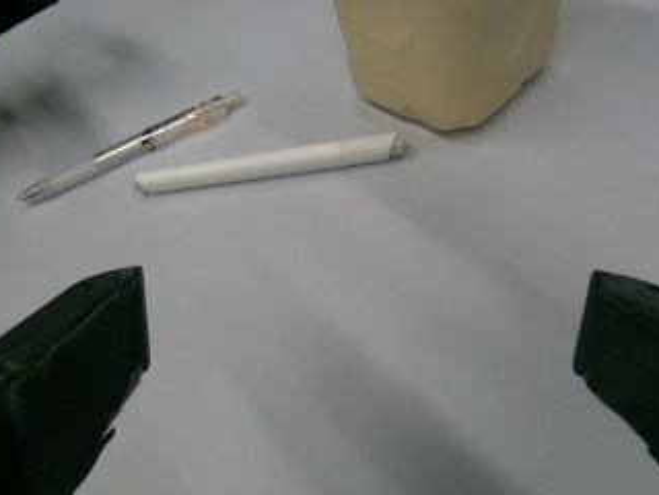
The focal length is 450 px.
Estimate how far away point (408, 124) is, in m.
0.225
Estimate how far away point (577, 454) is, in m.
0.129
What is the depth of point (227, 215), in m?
0.224
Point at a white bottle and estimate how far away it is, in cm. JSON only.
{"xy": [447, 56], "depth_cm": 17.4}
